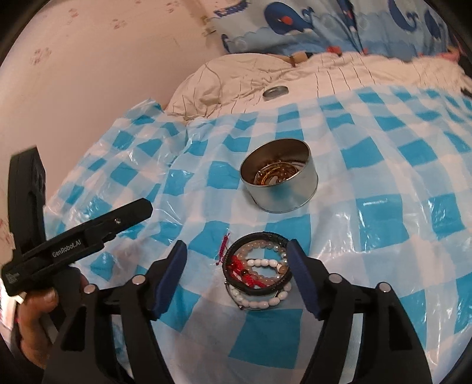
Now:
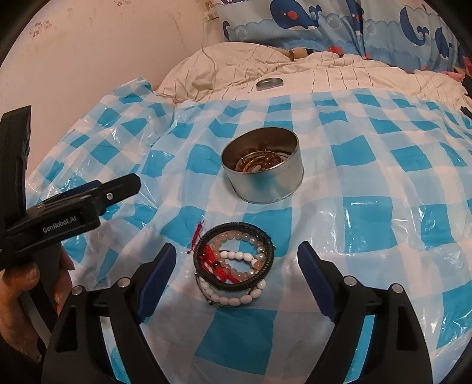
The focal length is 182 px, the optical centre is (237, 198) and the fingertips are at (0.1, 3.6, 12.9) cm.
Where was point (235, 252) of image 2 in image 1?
[261, 260]
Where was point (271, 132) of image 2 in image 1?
[283, 143]
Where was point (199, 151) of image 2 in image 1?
[217, 168]
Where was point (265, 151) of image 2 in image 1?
[280, 162]
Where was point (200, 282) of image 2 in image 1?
[230, 290]
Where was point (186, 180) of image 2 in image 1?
[208, 196]
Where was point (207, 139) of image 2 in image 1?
[223, 155]
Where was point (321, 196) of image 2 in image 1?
[335, 200]
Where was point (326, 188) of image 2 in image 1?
[340, 191]
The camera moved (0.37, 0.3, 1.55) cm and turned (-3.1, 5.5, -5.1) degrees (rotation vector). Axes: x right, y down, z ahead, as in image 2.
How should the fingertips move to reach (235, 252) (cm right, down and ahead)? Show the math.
Same point in image 1: (261, 260)
Lens distortion: small
With the camera's turn undone = (261, 260) rotated by (3.1, -5.5, 5.1) degrees = (238, 250)
Disparity in x = 238 - 235 = 3 px, too small to triangulate
Estimated depth ≈ 17.2 cm
Right of the camera ≈ -0.1 cm
Down from the camera ≈ 5.3 cm
From the fingertips = (right, down, depth) - fingertips = (-0.1, 5.3, 17.2) - (0.1, 3.6, 12.9) = (-0.2, 1.7, 4.3) cm
Between the fingers? no
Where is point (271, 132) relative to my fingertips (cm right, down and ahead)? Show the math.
Same point in image 1: (283, 143)
Lens distortion: small
With the camera's turn undone = (283, 143) rotated by (3.1, -5.5, 5.1) degrees = (271, 137)
Disparity in y = 137 - 132 = 5 px, too small to triangulate
Estimated depth ≈ 23.6 cm
Right of the camera ≈ 4.7 cm
Down from the camera ≈ -9.1 cm
From the fingertips = (right, down, depth) - fingertips = (4.7, -9.1, 23.6) - (0.1, 3.6, 12.9) = (4.6, -12.7, 10.7) cm
Between the fingers? no
